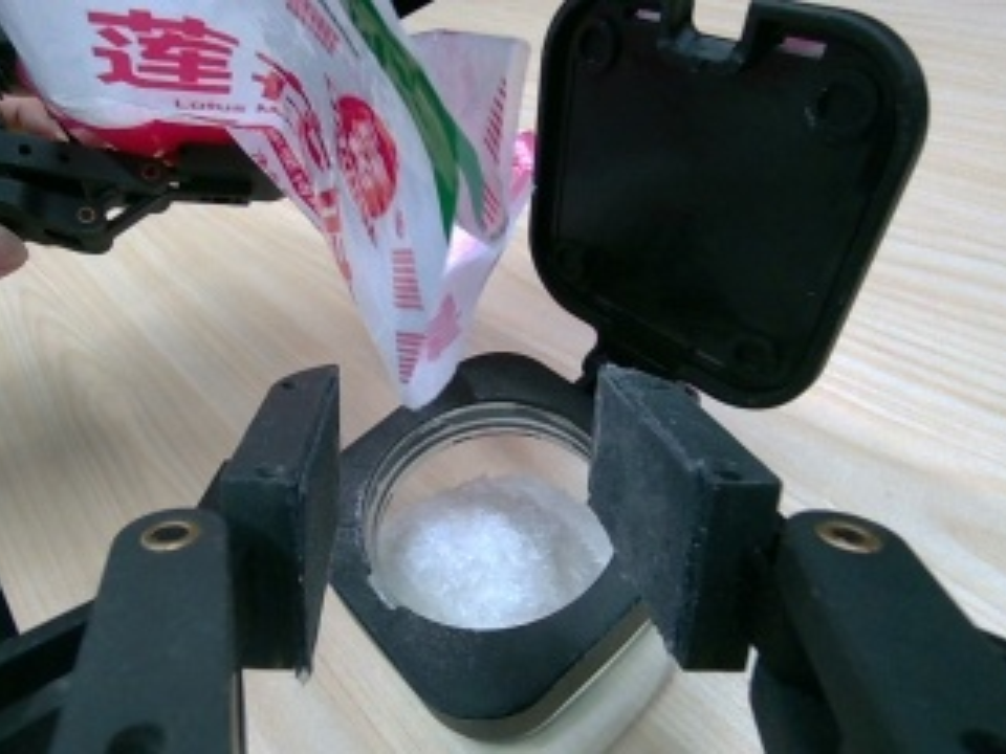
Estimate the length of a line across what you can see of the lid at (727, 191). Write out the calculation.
True size ≈ 6.8 cm
Endpoints: (713, 397), (737, 46)
Size in pixels = √((737 − 713)² + (397 − 46)²) = 352 px
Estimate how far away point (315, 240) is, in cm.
37.9
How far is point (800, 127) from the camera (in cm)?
10.8
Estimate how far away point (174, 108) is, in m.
0.145
